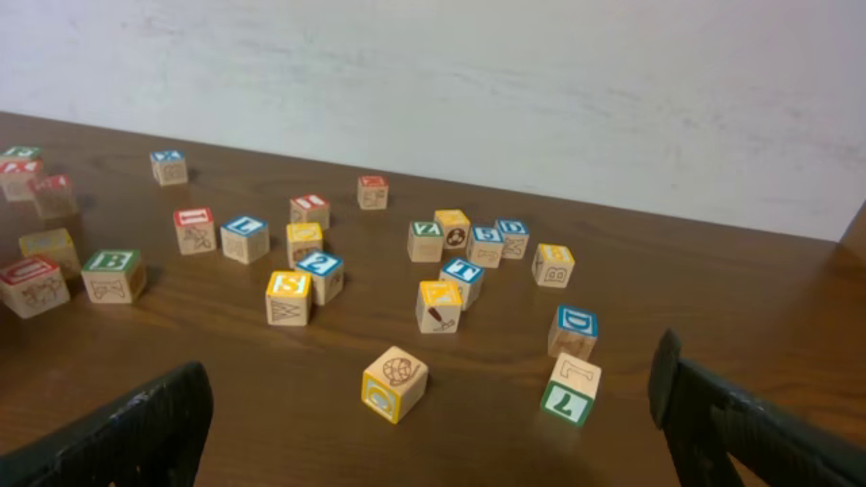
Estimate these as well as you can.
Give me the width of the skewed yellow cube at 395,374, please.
Probably around 1.5 inches.
